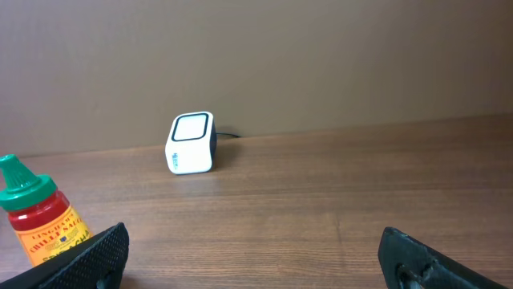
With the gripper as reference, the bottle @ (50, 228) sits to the left.
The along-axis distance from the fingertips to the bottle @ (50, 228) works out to 4.2 in.
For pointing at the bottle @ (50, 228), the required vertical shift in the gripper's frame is down.
